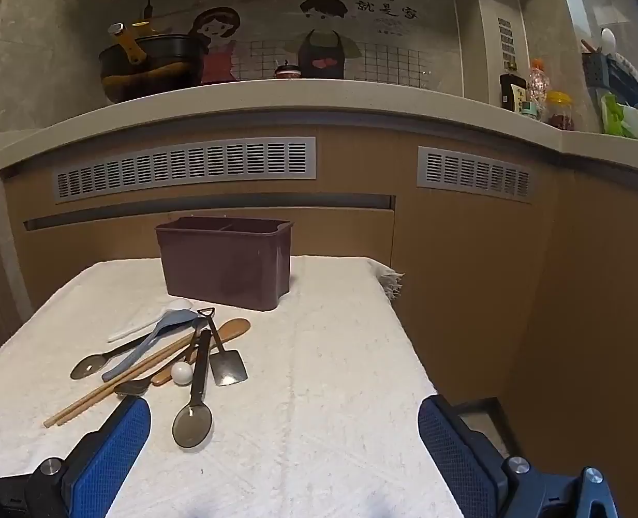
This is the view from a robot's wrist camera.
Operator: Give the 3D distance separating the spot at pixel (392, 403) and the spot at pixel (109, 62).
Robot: 37.3 inches
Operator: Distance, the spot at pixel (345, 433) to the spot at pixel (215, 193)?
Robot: 19.2 inches
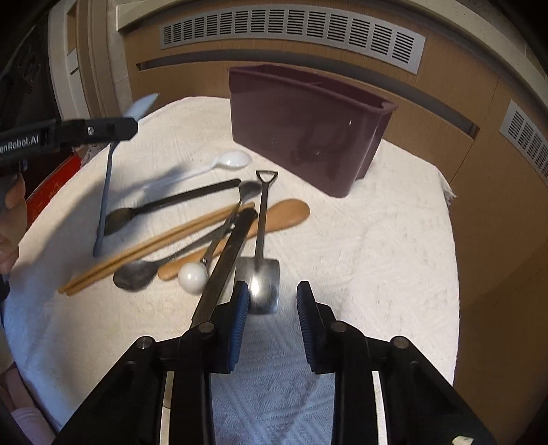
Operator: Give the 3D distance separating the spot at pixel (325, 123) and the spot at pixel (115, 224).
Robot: 8.8 inches
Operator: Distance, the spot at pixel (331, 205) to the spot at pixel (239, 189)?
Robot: 3.7 inches
